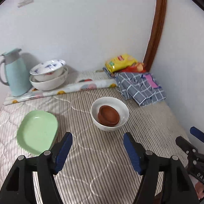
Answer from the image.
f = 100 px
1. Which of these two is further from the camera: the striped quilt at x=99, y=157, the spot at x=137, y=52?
the spot at x=137, y=52
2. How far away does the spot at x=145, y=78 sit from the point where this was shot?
~47.3cm
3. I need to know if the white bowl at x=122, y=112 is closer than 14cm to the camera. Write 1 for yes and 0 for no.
0
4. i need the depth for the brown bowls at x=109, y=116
~30.1cm
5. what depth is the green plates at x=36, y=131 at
~25.3cm
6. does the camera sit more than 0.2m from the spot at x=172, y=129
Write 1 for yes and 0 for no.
1
